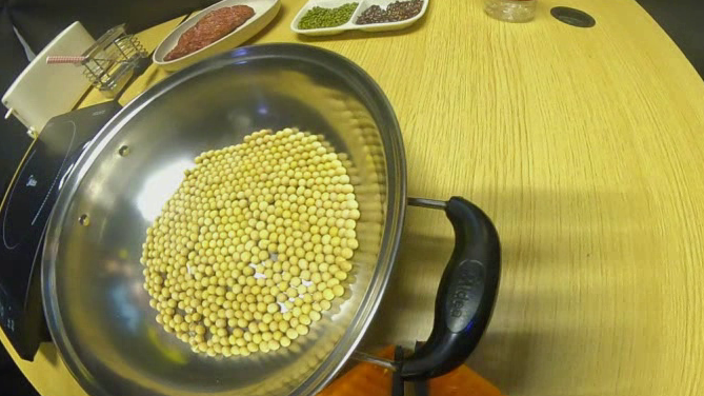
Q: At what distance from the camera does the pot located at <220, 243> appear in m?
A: 0.215
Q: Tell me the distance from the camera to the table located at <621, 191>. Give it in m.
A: 0.179
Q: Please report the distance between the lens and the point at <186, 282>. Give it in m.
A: 0.207
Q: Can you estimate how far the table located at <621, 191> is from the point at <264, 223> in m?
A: 0.245
